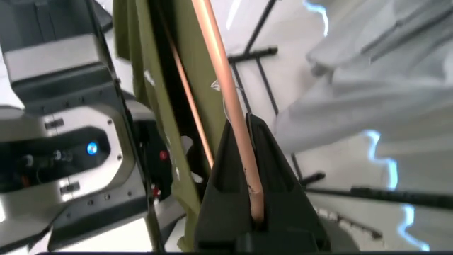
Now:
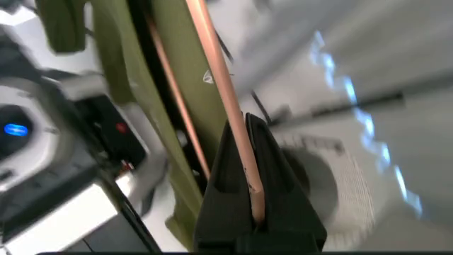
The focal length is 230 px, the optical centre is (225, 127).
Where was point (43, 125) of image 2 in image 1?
[115, 150]
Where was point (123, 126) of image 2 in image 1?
[165, 154]
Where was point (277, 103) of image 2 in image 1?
[314, 168]
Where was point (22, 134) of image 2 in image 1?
[95, 153]
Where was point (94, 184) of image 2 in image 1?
[141, 217]
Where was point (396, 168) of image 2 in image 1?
out of view
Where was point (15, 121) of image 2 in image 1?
[93, 140]
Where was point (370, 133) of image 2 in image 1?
[409, 223]
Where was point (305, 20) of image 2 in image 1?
[372, 111]
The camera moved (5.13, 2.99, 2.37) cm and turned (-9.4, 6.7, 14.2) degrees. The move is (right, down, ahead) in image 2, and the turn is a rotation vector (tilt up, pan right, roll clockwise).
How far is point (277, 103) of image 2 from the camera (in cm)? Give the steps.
In image 1: (314, 168)
Lens distortion: small
With the camera's turn undone = (314, 168) rotated by (9.4, -6.7, -14.2) degrees = (286, 111)
Shift in x = 286 − 277 = 9 px, too small to triangulate
Depth by eye ≈ 124.2 cm
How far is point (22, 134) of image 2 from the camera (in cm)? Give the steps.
In image 1: (95, 153)
Lens distortion: too large to triangulate
Depth by eye ≈ 32.9 cm
